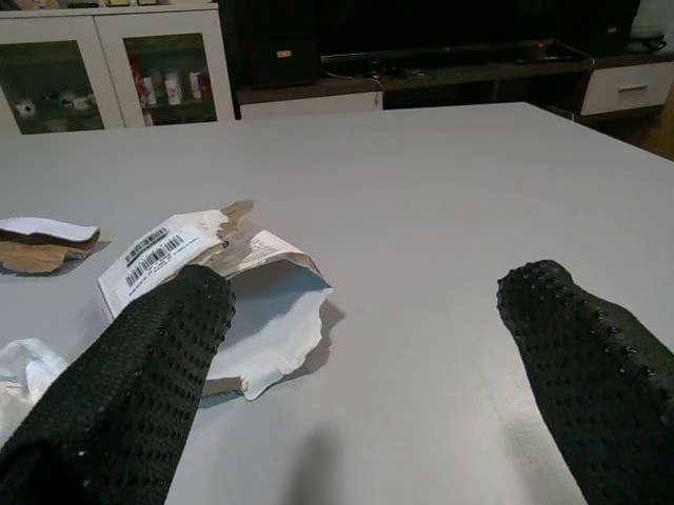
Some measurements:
<question>What's the z-distance of the surface at (45, 240) from the camera (mm)? Just the number.</question>
<answer>278</answer>
<question>Tell me the distance from the camera to the surface at (610, 341). Give it in mm. Just the number.</question>
<answer>68</answer>
<question>What's the range from the camera to the surface at (178, 227) (mm)? Just the number.</question>
<answer>211</answer>
<question>Tell me the distance from the viewpoint to the surface at (59, 17). Give it in mm. Just the number.</question>
<answer>1185</answer>
<question>Camera distance of the surface at (102, 352) (mm)? Just the number.</question>
<answer>64</answer>
